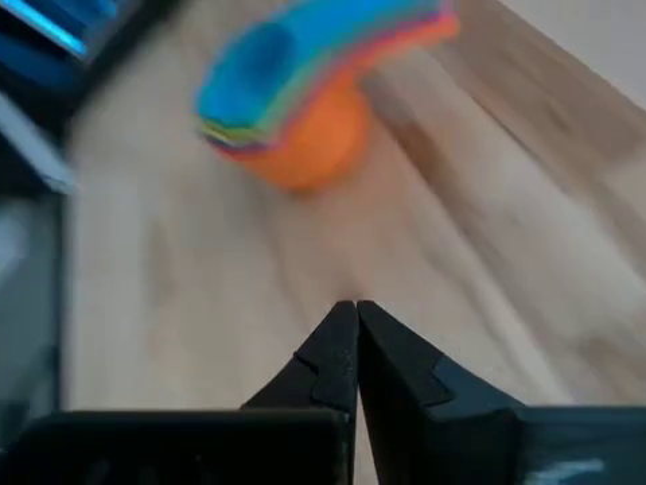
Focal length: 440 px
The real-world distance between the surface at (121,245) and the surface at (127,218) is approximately 25 mm.
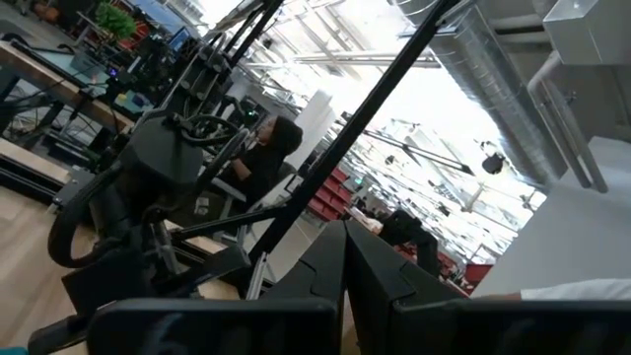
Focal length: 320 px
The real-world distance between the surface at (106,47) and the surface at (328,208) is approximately 4556 mm.
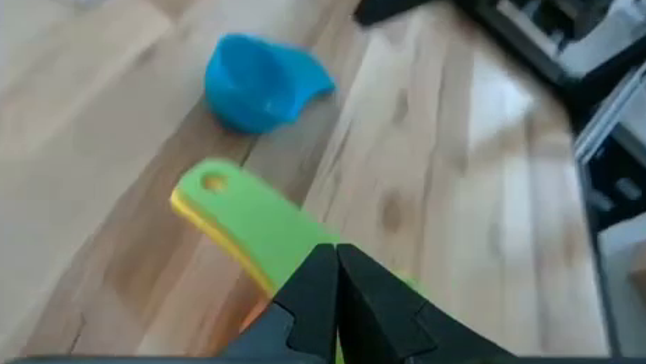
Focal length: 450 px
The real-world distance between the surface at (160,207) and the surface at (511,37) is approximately 568 mm.
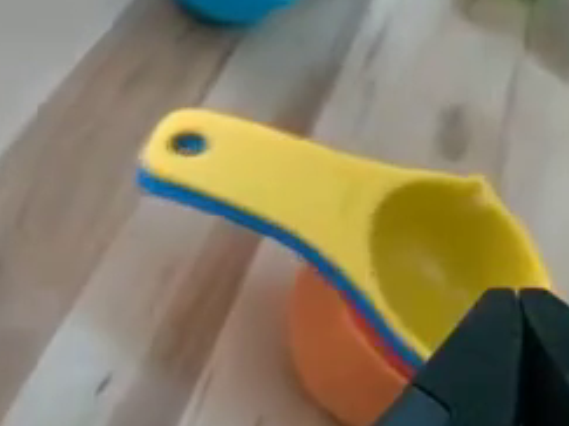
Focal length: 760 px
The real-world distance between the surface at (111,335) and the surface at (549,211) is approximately 222 mm.
